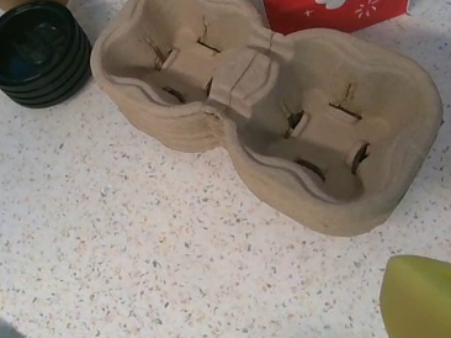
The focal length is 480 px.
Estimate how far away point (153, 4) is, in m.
0.35
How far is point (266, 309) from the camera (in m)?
0.31
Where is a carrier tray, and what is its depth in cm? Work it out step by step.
Position in the image: (265, 103)
Edge pixels: (123, 8), (415, 175)
Apparent span = √((415 - 123)² + (175 - 8)²) = 336 px
True span ≈ 21.2 cm
Distance from the camera = focal length × true span / apparent span = 480 × 21.2 / 336 = 30.3 cm
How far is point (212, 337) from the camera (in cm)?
31.1
